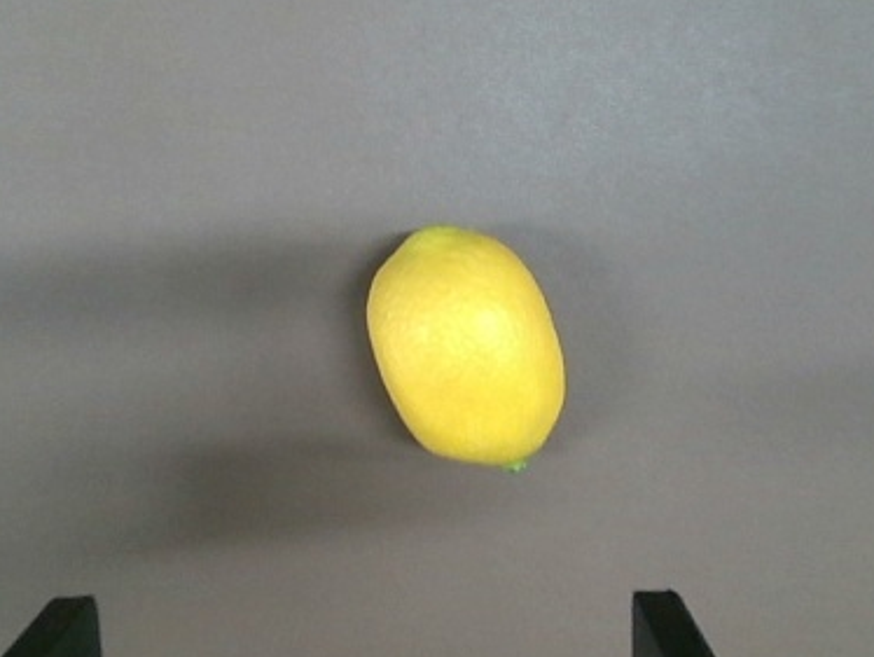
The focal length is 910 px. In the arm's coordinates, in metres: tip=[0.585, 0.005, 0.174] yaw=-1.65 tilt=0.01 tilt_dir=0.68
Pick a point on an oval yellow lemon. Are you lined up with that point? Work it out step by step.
Oval yellow lemon: pixel (466, 344)
Where the gripper would land: (395, 416)
Offset right in the picture ≈ 0.023 m
Offset up in the picture ≈ 0.026 m
Picture right, in the arm's axes = (cos(yaw), sin(yaw)) = (cos(-1.65), sin(-1.65)) = (-0.079, -0.997)
Picture up, in the arm's axes = (-sin(yaw), cos(yaw)) = (0.997, -0.079)
Move = offset right × picture right + offset up × picture up = 0.023 × (-0.079, -0.997) + 0.026 × (0.997, -0.079) = (0.024, -0.025) m
Goal = tip + move = (0.585, 0.005) + (0.024, -0.025) = (0.609, -0.020) m
Length of the move = √(0.024² + (-0.025)²) = 0.035 m
Lined up (within 0.02 m)? 0.035 ≥ 0.02, so no
